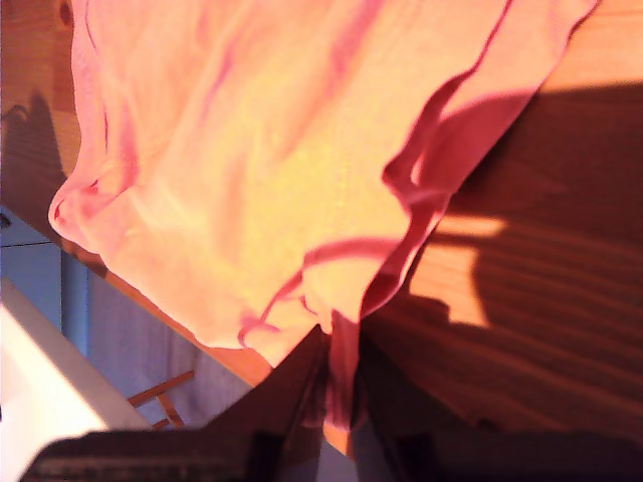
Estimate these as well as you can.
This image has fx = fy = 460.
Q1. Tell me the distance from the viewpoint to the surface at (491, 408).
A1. About 11.6 centimetres.

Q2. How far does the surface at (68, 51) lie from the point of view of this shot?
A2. About 26.4 centimetres.

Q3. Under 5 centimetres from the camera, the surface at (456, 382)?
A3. No.

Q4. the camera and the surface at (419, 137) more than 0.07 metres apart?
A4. Yes.

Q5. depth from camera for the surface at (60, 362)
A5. About 31.6 centimetres.

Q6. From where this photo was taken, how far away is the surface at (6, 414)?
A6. About 42.4 centimetres.

